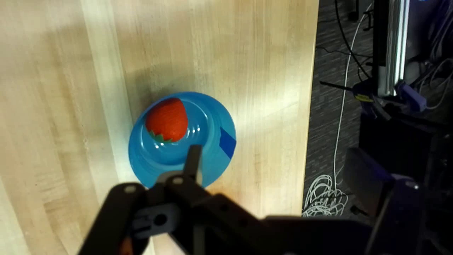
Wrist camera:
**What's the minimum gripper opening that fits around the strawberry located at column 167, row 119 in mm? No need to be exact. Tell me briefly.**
I'd put it at 44 mm.

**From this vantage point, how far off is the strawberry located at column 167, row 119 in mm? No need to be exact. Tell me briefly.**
270 mm or so.

